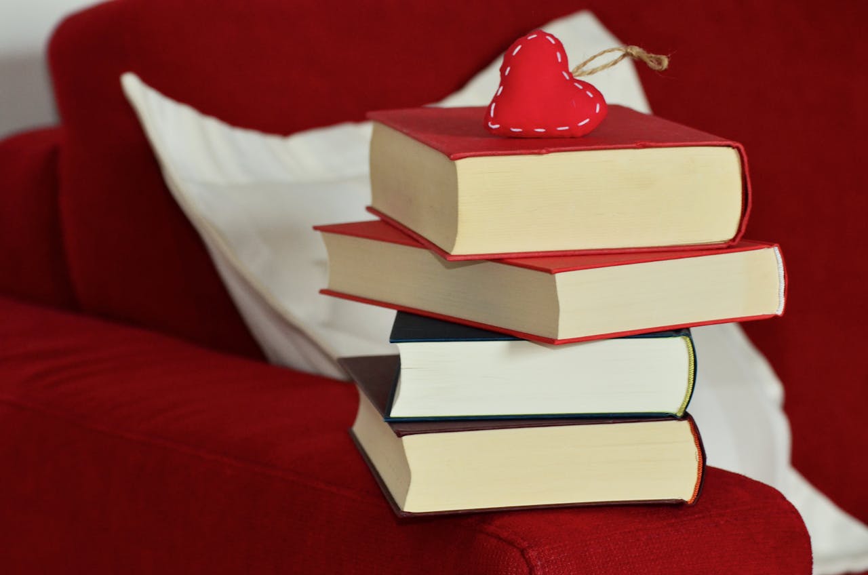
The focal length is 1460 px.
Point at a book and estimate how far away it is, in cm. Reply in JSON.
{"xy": [555, 287], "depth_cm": 64.8}
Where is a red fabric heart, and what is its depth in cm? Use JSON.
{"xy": [542, 93], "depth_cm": 70.4}
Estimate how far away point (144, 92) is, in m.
0.962
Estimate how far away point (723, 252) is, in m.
0.678
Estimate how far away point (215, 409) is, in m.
0.788
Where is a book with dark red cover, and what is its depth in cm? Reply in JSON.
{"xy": [554, 269], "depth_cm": 64.4}
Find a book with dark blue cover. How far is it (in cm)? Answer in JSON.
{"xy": [534, 374], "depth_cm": 67.4}
